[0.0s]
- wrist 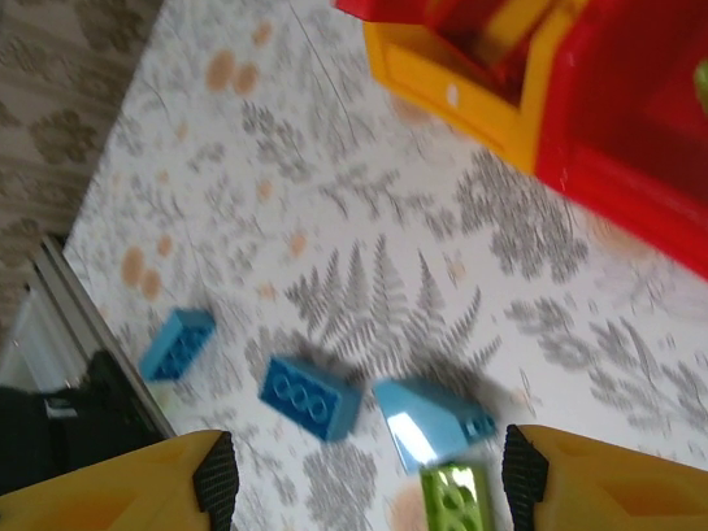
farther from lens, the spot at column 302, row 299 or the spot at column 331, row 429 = spot at column 302, row 299
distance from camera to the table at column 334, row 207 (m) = 0.34
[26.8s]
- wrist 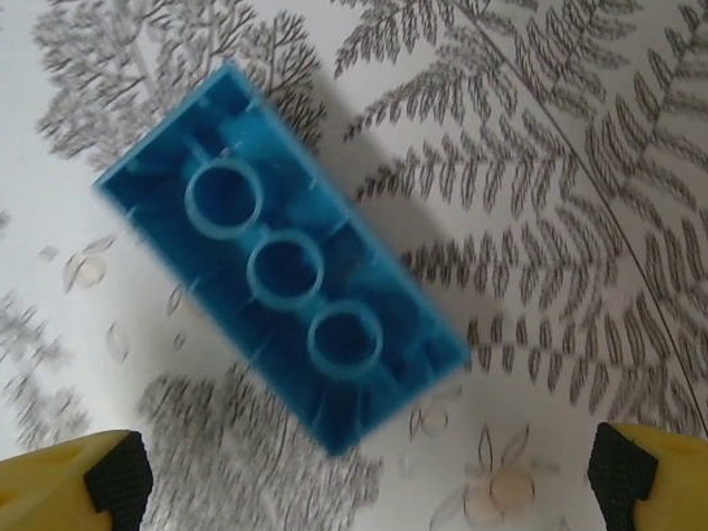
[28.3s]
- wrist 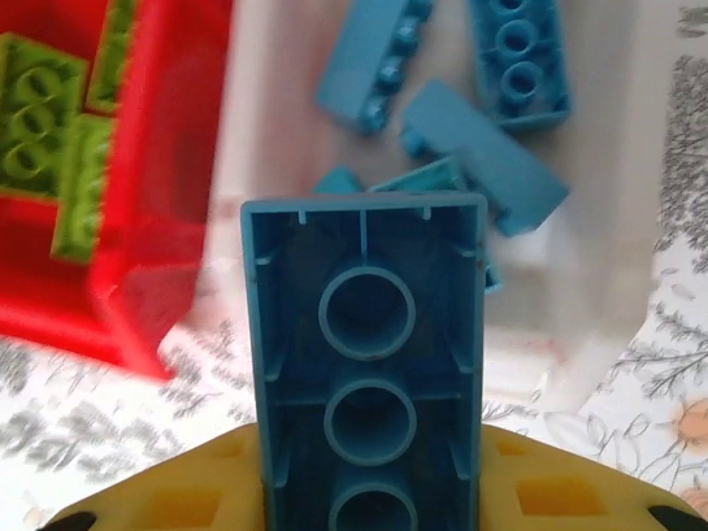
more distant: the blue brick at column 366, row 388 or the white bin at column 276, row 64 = white bin
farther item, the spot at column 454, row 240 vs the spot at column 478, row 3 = spot at column 478, row 3
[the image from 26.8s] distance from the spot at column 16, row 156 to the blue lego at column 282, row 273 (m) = 0.07
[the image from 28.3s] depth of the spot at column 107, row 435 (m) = 0.24
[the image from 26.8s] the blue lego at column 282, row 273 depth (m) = 0.09
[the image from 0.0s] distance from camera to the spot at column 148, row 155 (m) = 0.50
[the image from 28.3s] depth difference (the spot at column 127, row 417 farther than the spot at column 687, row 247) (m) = 0.04
